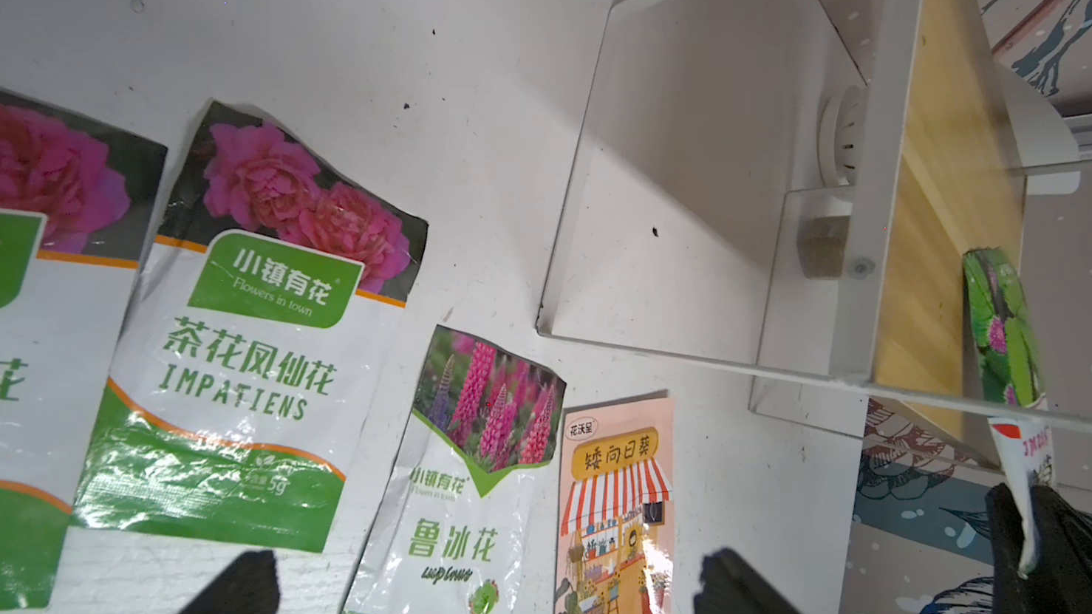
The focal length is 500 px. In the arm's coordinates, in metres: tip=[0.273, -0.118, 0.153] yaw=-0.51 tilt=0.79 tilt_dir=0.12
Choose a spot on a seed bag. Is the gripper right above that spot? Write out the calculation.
Seed bag: at (430, 604)
Spot straight below the gripper: (275, 411)
Gap right in the picture ≈ 0.071 m
Gap up in the picture ≈ -0.105 m
Picture right, in the arm's axes = (cos(yaw), sin(yaw)) = (cos(-0.51), sin(-0.51)) = (0.873, -0.488)
Picture up, in the arm's axes = (-sin(yaw), cos(yaw)) = (0.488, 0.873)
Move = gap right × picture right + gap up × picture up = 0.071 × (0.873, -0.488) + (-0.105) × (0.488, 0.873) = (0.011, -0.126) m
Target = tip + move = (0.273, -0.118) + (0.011, -0.126) = (0.284, -0.244) m
Distance to move = √(0.011² + (-0.126)²) = 0.126 m
Lined up (within 0.02 m)? 0.126 ≥ 0.02, so no
